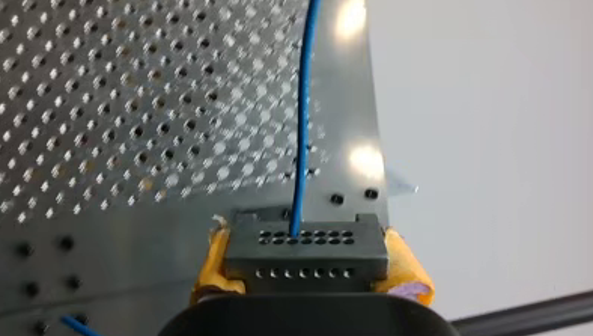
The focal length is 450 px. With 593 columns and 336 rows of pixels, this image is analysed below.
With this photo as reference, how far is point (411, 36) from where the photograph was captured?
0.39m

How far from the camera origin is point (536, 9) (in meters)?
0.41

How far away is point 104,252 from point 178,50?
0.17 meters

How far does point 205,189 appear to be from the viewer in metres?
0.36

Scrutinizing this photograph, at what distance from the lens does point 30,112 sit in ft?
1.11

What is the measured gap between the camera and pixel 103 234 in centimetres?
34.9

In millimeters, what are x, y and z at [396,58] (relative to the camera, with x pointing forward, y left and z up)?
(388, -85, 93)

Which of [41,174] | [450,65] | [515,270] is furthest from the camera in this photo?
[515,270]

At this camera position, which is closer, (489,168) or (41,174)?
(41,174)

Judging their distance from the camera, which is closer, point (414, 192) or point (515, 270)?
point (414, 192)

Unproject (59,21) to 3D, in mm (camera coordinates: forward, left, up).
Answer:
(340, 175, 107)

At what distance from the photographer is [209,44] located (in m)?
0.36

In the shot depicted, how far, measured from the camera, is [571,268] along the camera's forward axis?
435 millimetres

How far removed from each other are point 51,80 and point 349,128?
0.23m

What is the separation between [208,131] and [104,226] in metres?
0.11

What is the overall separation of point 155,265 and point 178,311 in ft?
0.13

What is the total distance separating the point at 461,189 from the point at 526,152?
0.228 ft

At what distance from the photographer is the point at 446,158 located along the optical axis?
40.4 centimetres

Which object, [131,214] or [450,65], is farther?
[450,65]

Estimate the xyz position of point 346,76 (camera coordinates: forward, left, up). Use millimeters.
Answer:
(371, -41, 75)

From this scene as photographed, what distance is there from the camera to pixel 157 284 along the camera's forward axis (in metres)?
0.35

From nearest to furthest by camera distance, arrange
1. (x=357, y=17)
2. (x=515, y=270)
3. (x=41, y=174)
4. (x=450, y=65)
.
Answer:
(x=41, y=174) → (x=357, y=17) → (x=450, y=65) → (x=515, y=270)

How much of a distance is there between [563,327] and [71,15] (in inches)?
20.12
